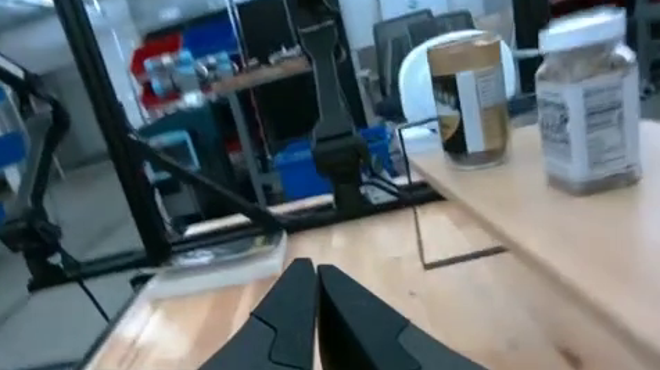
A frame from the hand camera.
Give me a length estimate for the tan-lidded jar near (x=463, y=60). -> 0.109 metres
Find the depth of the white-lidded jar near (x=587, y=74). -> 0.267 metres
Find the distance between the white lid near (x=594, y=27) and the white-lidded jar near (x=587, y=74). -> 0.026 metres
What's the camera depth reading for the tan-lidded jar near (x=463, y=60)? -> 0.370 metres
